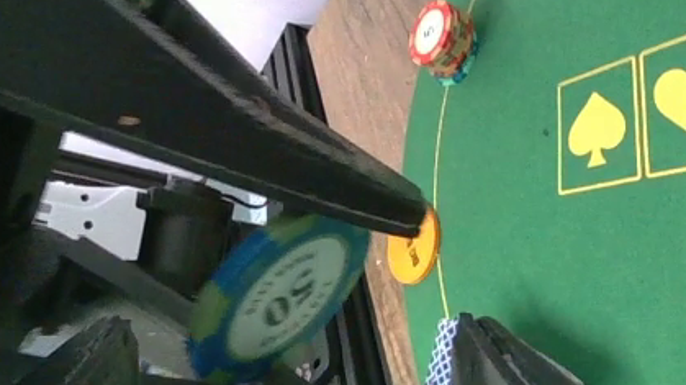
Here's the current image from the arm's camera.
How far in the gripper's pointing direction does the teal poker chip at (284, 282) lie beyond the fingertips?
1.2 centimeters
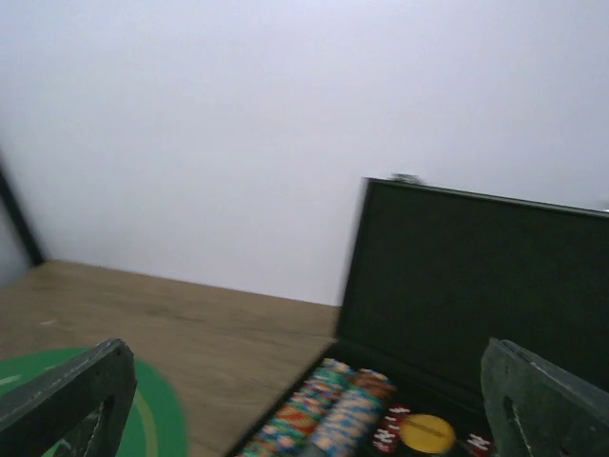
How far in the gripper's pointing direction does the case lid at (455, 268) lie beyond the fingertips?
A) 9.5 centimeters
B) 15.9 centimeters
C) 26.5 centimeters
C) 26.5 centimeters
